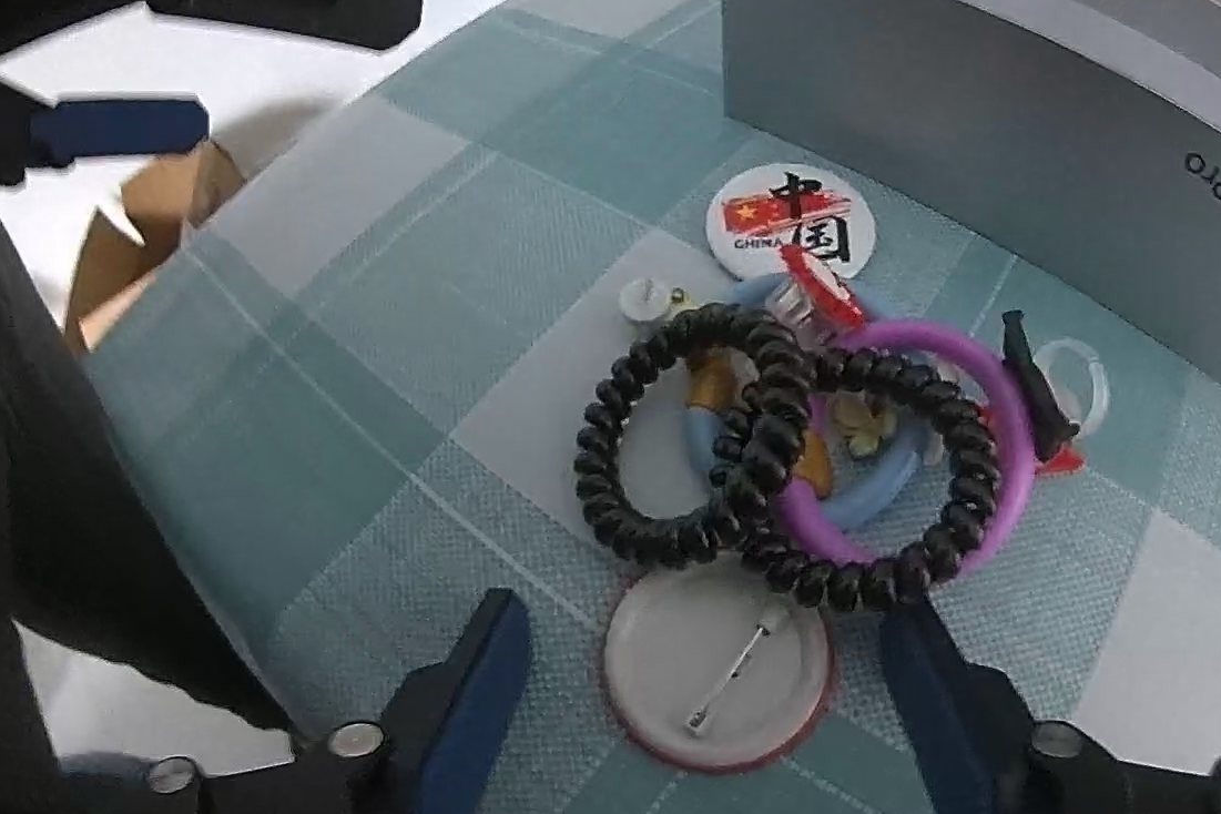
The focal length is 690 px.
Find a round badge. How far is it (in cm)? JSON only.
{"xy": [767, 206], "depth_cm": 16.7}
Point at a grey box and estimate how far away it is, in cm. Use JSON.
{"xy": [1081, 101], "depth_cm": 12.1}
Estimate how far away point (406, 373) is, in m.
0.153
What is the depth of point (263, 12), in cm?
7.4
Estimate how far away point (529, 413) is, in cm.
14.7
